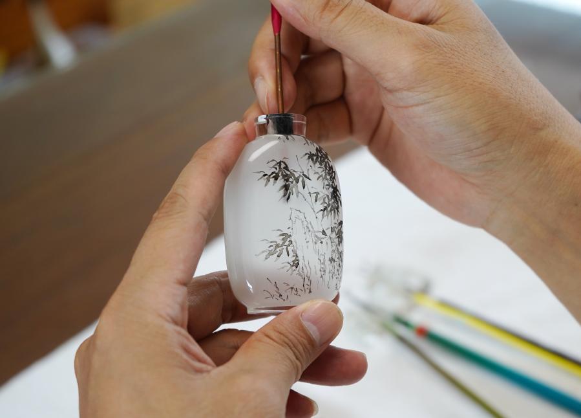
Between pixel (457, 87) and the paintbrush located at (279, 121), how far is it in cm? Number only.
7.4

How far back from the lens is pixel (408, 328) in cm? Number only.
45.7

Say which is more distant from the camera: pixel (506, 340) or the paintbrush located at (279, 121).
pixel (506, 340)

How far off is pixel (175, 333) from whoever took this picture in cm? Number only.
32.2

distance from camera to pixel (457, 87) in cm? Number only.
38.4

